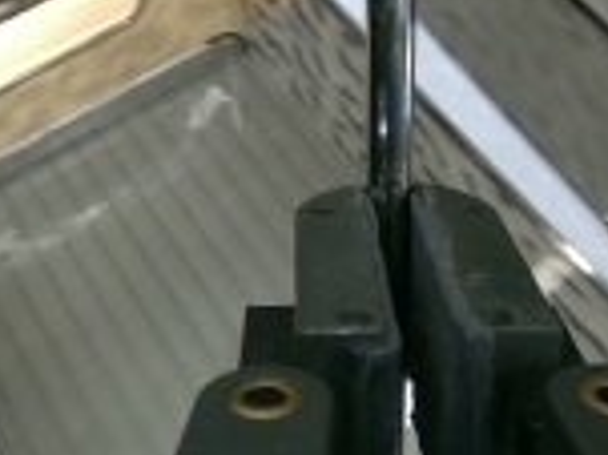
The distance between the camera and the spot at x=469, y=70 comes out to 0.330 m.
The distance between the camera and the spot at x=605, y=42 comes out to 0.245 m.
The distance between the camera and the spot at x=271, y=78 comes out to 0.332 m.
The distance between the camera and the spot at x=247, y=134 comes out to 0.324 m.
